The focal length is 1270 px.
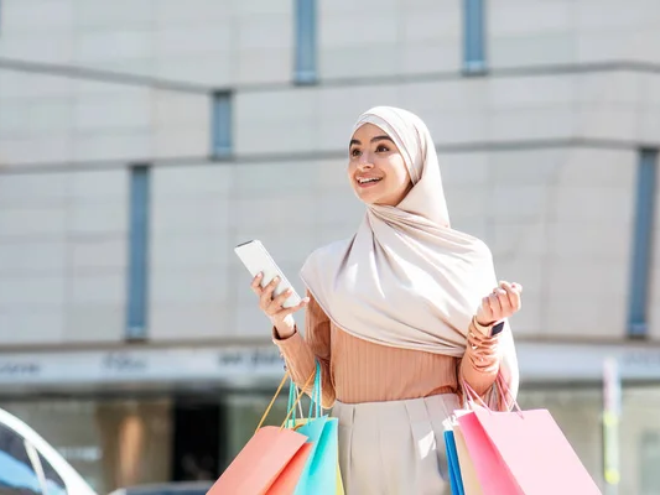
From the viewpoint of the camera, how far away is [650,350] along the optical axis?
2112cm

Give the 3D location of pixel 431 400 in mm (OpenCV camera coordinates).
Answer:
(276, 416, 3453)

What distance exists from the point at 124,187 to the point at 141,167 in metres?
0.46

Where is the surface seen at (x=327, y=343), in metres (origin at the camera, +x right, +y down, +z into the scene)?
(-0.01, 0.28, 3.76)

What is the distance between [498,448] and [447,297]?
480 millimetres

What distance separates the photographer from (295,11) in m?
21.3

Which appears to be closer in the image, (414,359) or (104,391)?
(414,359)

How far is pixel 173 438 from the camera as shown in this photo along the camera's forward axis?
2379 centimetres

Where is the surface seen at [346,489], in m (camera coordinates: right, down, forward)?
(0.04, 0.65, 3.42)

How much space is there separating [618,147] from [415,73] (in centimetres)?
351

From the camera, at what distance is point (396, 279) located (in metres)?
3.48

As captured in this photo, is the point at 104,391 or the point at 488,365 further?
the point at 104,391

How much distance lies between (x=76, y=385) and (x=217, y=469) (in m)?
3.08

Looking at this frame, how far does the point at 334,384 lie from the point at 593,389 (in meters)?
18.8

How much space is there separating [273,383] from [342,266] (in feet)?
63.3

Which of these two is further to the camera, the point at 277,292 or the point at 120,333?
the point at 120,333

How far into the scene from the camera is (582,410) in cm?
2181

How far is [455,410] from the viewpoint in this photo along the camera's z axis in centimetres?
336

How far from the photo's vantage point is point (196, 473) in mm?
23581

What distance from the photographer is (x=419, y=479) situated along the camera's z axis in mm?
3323

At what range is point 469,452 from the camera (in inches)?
125
